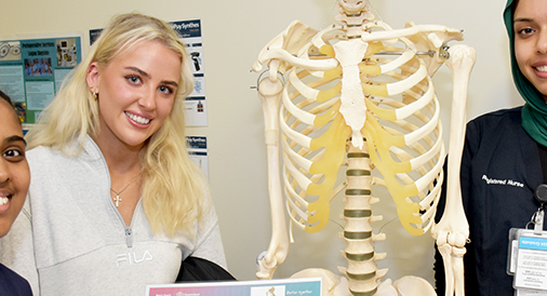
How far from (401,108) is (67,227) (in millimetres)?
882

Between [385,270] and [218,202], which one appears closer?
[385,270]

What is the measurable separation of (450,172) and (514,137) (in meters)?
0.24

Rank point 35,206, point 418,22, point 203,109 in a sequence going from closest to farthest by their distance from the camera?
point 35,206
point 418,22
point 203,109

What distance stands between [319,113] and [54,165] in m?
0.70

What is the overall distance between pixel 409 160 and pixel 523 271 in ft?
1.27

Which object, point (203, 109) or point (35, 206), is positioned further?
point (203, 109)

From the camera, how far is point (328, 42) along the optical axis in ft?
4.84

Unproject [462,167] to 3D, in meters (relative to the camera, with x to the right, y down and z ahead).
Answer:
(0.54, 0.06, 1.49)

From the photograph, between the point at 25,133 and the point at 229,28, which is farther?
the point at 25,133

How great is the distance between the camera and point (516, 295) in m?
1.32

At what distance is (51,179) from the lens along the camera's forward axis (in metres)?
1.38

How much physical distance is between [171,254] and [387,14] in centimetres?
118

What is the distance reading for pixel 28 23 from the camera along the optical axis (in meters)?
2.60

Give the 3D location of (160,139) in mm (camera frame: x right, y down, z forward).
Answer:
(-328, -25, 1581)

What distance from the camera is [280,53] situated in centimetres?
140

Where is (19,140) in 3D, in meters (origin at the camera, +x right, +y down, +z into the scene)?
(-0.51, -0.02, 1.11)

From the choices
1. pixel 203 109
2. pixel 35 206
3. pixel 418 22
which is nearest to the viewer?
pixel 35 206

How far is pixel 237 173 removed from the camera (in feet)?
7.48

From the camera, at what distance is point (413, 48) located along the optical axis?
1419mm

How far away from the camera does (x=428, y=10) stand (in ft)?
6.27

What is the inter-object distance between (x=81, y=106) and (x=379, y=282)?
3.12 feet

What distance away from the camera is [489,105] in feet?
6.13
